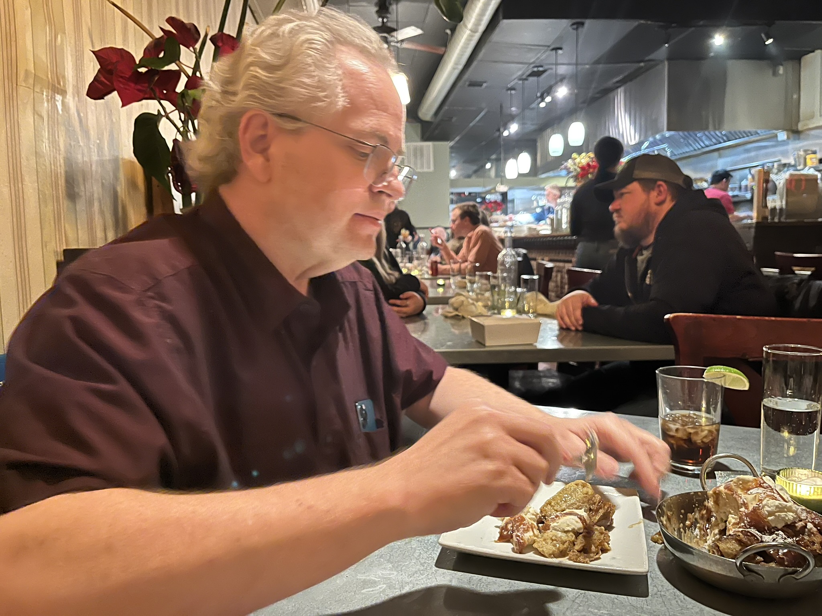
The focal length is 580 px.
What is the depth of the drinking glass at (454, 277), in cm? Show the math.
Edges: (454, 260), (454, 294)
True span ≈ 29.3 cm
Span in the image = 294 - 260 = 34 px
Depth = focal length · true span / span in the image = 580 · 29.3 / 34 = 499.8 cm
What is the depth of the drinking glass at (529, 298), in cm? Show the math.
Edges: (530, 274), (530, 316)
True span ≈ 19.0 cm
Span in the image = 316 - 274 = 42 px
Depth = focal length · true span / span in the image = 580 · 19.0 / 42 = 262.4 cm
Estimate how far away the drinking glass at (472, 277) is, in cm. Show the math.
Edges: (475, 262), (469, 295)
True span ≈ 17.9 cm
Span in the image = √((475 - 469)² + (295 - 262)²) = 34 px
Depth = focal length · true span / span in the image = 580 · 17.9 / 34 = 305.4 cm
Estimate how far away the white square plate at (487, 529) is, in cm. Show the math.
Edges: (438, 540), (648, 564)
True span ≈ 24.3 cm
Span in the image = √((648 - 438)² + (564 - 540)²) = 211 px
Depth = focal length · true span / span in the image = 580 · 24.3 / 211 = 66.8 cm
